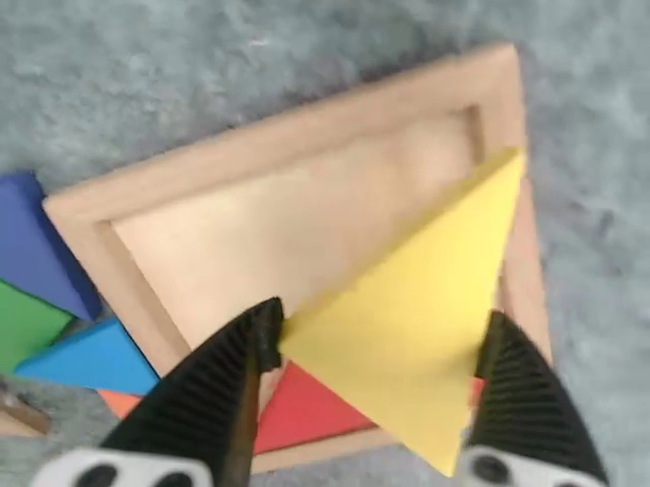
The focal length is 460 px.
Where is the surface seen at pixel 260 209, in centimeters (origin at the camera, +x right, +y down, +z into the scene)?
(-2.1, -1.0, 12.7)

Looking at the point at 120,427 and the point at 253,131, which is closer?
the point at 120,427

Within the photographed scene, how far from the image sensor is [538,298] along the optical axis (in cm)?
13.9

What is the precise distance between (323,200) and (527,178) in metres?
0.054

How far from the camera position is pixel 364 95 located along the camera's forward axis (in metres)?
0.107

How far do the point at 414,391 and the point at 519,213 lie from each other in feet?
0.182

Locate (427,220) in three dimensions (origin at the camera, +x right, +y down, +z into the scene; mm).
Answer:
(21, -5, 102)

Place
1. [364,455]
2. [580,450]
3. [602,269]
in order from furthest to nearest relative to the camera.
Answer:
[364,455], [602,269], [580,450]

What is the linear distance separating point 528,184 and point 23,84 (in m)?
0.128

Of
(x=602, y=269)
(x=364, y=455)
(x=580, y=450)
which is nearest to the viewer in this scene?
(x=580, y=450)

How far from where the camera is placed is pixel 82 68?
0.109m

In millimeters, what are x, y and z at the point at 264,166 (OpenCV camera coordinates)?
(-17, -19, 114)

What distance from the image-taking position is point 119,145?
118mm

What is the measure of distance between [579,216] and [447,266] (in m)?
0.056

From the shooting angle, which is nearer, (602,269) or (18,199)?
(18,199)

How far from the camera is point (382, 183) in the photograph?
0.123 metres

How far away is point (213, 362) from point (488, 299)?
64mm

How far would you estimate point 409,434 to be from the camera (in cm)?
13.1

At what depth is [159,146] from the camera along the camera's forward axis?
0.119 m

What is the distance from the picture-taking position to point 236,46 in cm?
10.8

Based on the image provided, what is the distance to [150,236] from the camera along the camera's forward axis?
0.130 metres

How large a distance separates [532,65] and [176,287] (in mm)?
115

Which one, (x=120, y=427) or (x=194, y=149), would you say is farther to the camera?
(x=194, y=149)
